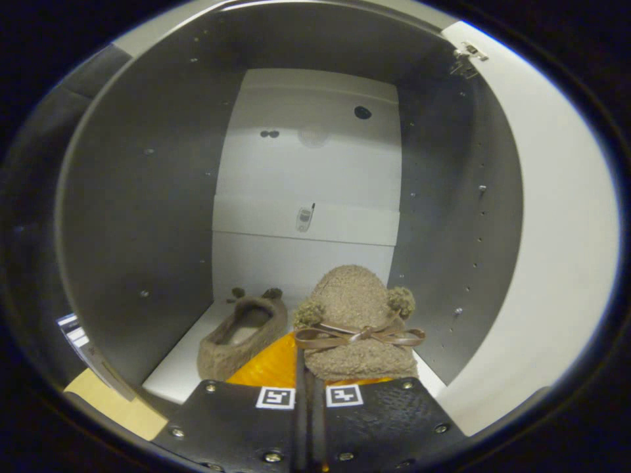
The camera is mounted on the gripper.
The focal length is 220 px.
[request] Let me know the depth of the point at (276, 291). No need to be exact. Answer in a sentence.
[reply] The point at (276, 291) lies at roughly 305 mm from the camera.
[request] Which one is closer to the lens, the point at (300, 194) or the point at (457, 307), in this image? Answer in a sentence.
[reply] From the camera's viewpoint, the closer of the point at (300, 194) and the point at (457, 307) is the point at (457, 307).
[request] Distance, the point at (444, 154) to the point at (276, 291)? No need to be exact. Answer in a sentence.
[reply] The estimated distance from the point at (276, 291) to the point at (444, 154) is 340 mm.
